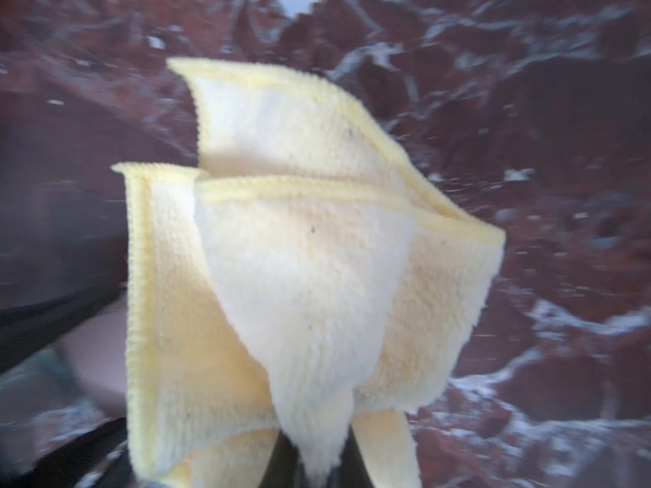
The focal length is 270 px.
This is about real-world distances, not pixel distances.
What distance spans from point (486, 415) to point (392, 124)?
0.679 ft

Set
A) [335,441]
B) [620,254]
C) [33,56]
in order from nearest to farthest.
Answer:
[335,441] < [33,56] < [620,254]

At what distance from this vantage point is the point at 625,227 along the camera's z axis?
0.186 metres

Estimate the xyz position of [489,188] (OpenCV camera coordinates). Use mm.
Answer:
(102, -32, 175)

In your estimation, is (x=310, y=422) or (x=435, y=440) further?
(x=435, y=440)

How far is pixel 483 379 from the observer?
0.664ft

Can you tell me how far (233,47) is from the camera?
0.149m

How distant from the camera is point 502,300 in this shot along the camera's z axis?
0.191m

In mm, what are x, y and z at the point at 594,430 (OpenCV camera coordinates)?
(205, 133, 218)

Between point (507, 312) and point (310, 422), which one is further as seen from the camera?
point (507, 312)

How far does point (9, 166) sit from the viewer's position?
15.3cm

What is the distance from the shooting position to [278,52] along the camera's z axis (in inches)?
5.96

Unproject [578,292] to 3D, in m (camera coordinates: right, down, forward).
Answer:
(0.171, 0.031, 0.194)

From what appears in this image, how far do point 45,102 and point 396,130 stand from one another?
0.201 metres

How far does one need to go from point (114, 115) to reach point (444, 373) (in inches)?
7.88

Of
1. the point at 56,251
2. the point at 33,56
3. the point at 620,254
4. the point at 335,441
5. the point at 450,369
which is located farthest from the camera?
the point at 620,254

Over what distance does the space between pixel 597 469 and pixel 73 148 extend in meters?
0.429

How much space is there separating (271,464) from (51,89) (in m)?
0.208

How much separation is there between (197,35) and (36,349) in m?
0.161

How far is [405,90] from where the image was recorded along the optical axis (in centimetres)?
16.0

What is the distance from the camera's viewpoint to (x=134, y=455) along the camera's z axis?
0.249 feet

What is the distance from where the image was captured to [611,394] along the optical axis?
8.37 inches

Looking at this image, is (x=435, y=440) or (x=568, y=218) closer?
(x=568, y=218)
